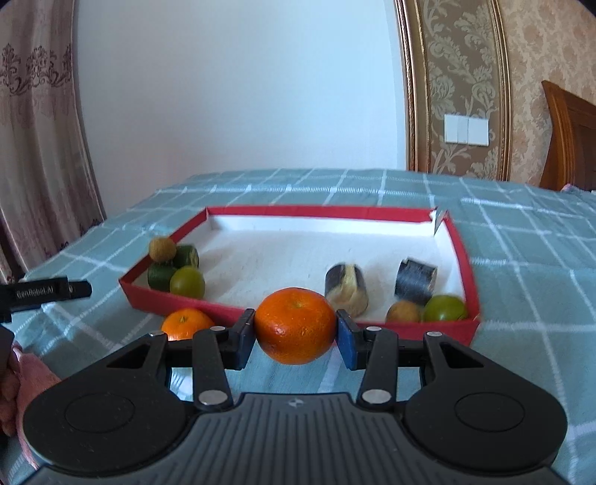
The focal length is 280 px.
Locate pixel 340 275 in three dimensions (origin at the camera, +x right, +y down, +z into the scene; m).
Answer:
(0.036, 0.021, 0.217)

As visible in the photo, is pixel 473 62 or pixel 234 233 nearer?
pixel 234 233

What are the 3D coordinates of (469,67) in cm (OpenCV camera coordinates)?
(54.7, -57.0, 60.9)

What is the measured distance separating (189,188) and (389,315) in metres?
0.583

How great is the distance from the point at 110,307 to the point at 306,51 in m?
0.862

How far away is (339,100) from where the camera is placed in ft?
2.592

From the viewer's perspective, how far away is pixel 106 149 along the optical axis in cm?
89.1

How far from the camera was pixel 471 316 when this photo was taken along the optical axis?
0.548ft

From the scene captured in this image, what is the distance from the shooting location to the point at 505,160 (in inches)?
28.77

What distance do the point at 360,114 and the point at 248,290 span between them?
0.760 metres

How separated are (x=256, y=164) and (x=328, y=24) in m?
0.545

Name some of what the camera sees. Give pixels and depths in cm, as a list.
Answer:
- brown round fruit [162, 249]: 25.7 cm
- green fruit [187, 282]: 23.4 cm
- orange mandarin [295, 324]: 11.7 cm

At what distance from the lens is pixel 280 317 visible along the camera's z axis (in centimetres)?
11.8

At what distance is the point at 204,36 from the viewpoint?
0.702 meters

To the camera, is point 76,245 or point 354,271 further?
point 76,245

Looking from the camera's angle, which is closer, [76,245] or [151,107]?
[76,245]

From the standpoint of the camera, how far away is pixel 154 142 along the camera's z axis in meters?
0.882

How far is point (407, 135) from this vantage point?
737mm
